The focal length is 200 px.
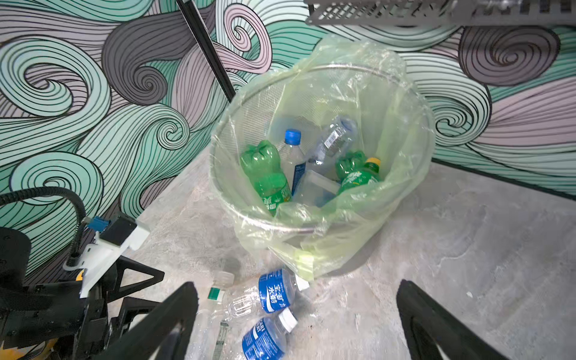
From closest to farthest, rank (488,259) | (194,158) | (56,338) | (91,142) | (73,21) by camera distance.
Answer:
(56,338) → (488,259) → (73,21) → (91,142) → (194,158)

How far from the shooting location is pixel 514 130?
1.299ft

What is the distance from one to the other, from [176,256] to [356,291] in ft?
1.43

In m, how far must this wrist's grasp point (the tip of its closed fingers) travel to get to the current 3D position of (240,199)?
0.14

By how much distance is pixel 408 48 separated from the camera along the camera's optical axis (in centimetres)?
39.5

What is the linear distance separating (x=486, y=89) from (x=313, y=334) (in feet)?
1.72

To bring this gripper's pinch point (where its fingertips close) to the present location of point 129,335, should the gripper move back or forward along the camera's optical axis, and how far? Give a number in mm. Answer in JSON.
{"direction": "back", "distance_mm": 31}

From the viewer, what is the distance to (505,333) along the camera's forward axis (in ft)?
1.02

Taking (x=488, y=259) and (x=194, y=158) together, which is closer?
(x=488, y=259)

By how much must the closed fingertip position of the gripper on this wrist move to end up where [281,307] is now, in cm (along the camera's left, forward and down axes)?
(2.5, 26.7, 16.7)

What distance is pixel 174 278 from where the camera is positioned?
481mm

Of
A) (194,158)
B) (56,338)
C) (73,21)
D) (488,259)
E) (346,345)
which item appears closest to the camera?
(56,338)

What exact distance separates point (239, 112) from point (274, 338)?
34.0 centimetres

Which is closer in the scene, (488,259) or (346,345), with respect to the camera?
(346,345)

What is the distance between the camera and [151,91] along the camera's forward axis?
599mm

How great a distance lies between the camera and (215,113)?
0.79 metres

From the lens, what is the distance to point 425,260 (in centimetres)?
38.9

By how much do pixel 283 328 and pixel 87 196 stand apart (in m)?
0.61

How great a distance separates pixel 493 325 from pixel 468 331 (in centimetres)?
39.9

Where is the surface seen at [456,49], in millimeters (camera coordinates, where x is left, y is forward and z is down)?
(-283, 356, -211)

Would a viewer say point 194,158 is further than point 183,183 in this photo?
Yes

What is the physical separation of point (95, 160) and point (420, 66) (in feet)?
2.66

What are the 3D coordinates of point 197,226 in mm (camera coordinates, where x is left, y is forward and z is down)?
(267, 551, 125)

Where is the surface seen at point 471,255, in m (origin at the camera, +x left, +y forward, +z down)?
(-0.327, 0.377, 0.137)

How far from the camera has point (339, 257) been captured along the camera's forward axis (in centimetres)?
22.8

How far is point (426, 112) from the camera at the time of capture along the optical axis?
21.2 centimetres

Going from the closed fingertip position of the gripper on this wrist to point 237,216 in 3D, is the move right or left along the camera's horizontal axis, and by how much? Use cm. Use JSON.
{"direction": "left", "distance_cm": 5.4}
